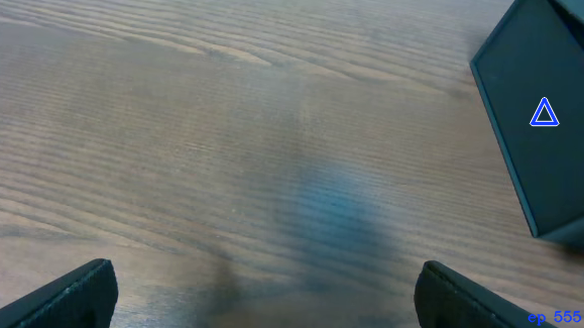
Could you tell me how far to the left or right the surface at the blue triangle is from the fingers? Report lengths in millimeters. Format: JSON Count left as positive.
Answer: {"left_mm": -194}
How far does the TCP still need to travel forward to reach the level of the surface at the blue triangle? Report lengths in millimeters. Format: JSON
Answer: {"estimate_mm": 147}
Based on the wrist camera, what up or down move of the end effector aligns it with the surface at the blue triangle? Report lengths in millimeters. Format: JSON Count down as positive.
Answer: {"down_mm": -5}
